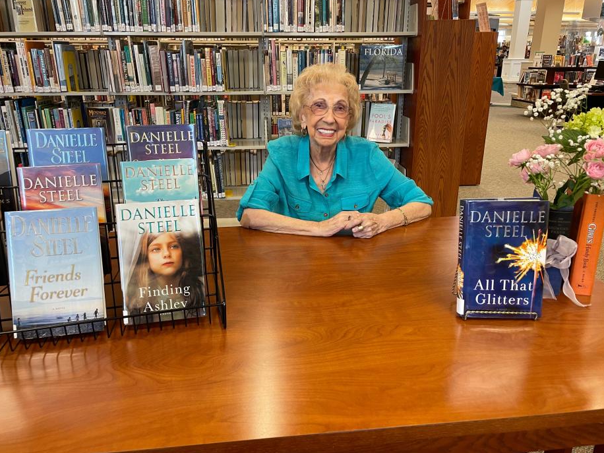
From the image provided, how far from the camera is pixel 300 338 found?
898 millimetres

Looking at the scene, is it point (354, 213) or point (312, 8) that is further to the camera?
point (312, 8)

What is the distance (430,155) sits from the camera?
12.5 ft

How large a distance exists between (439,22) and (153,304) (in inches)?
129

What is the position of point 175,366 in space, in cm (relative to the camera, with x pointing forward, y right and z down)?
(81, -22, 25)

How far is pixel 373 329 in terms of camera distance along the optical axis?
93 centimetres

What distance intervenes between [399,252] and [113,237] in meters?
0.77

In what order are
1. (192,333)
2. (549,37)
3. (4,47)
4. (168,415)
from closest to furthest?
(168,415) → (192,333) → (4,47) → (549,37)

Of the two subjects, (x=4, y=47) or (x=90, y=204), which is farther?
(x=4, y=47)

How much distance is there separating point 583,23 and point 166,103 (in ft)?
83.4

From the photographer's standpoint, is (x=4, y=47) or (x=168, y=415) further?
(x=4, y=47)

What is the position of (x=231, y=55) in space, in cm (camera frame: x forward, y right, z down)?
(370, -56, -136)

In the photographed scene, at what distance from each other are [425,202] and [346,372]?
104 cm

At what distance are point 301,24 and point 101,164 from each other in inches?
111

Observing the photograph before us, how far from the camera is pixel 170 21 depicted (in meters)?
3.46

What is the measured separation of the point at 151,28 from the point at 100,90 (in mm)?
657

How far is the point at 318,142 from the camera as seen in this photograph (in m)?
1.82

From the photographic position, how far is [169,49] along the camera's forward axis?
3716 mm

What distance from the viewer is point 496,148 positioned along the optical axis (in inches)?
280

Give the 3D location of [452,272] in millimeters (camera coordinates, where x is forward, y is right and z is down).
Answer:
(1193, 384, 118)

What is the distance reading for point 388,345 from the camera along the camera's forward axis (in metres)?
0.88

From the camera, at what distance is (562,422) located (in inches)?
28.3

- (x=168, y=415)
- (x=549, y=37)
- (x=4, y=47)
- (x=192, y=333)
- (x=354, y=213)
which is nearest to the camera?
(x=168, y=415)
